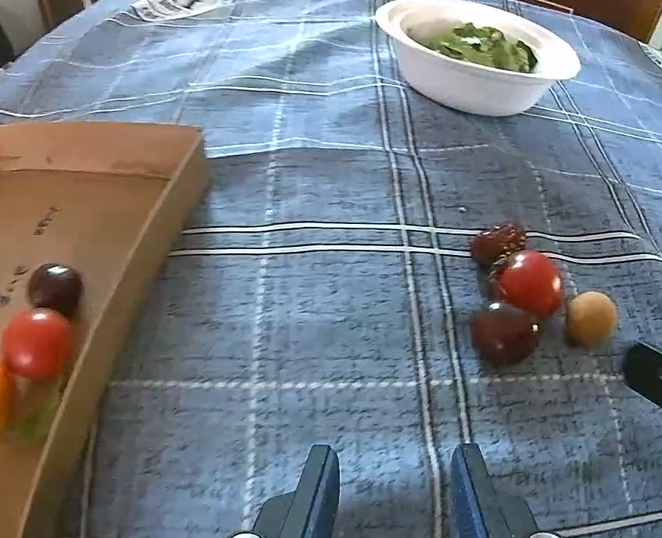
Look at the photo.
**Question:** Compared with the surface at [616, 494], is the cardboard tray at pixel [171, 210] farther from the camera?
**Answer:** Yes.

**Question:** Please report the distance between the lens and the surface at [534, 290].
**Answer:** Approximately 7.3 in.

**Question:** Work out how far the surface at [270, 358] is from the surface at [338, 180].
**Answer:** Approximately 4.4 in.

